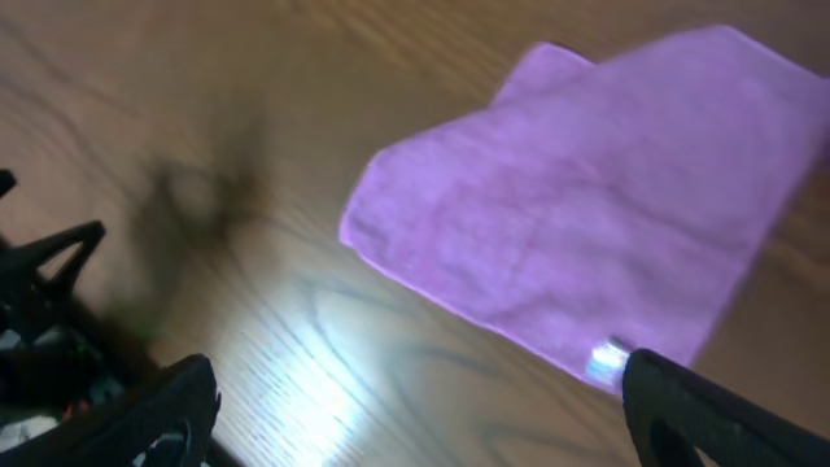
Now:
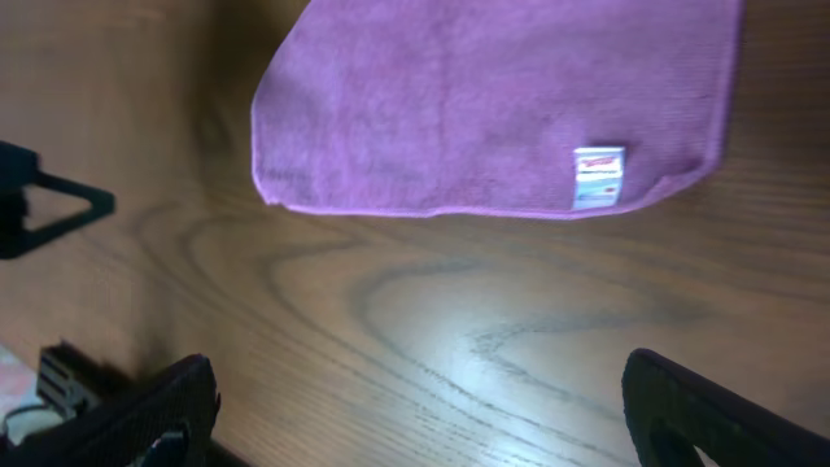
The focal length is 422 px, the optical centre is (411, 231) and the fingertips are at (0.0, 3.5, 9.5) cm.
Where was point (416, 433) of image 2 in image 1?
out of view
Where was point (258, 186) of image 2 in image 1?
[342, 227]
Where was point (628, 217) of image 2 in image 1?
[616, 398]
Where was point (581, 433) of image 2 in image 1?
out of view
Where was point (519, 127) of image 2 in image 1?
[571, 303]
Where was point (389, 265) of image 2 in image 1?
[431, 342]
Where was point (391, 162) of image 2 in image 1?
[466, 271]
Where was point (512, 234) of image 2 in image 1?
[536, 366]
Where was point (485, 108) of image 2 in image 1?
[554, 275]
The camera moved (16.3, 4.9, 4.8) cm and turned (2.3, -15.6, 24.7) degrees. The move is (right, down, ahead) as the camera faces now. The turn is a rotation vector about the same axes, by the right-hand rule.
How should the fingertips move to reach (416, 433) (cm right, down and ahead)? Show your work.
In image 1: out of view, so can't triangulate
Depth by eye ≈ 26.5 cm
Right of the camera = (x − centre x) × depth / focal length = (416 − 411) × 26.5 / 422 = 0.3 cm
Down from the camera = (y − centre y) × depth / focal length = (433 − 231) × 26.5 / 422 = 12.7 cm
Offset = (right, down, depth) − fingertips = (0.3, 12.7, 26.5) − (0.0, 3.5, 9.5) = (0.3, 9.2, 17.0) cm
Between the fingers? no
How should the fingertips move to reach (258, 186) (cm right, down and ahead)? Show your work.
In image 1: (342, 227)
Lens distortion: small
With the camera's turn undone = (342, 227) rotated by (-2.3, 15.6, -24.7) degrees = (462, 248)
Disparity in x = 462 − 258 = 204 px
Pixels from centre = 462 − 411 = 51 px
Depth = (focal length × move right − pixels from centre × move ahead) / disparity = (422 × 16.3 − 51 × 4.8) / 204 = (6878.6 − 244.8) / 204 = 6633.8 / 204 = 32.5 cm
Right of the camera = (x − centre x) × depth / focal length = (258 − 411) × 32.5 / 422 = -11.8 cm
Down from the camera = (y − centre y) × depth / focal length = (186 − 231) × 32.5 / 422 = -3.5 cm
Offset = (right, down, depth) − fingertips = (-11.8, -3.5, 32.5) − (0.0, 3.5, 9.5) = (-11.8, -7.0, 23.0) cm
Between the fingers? no
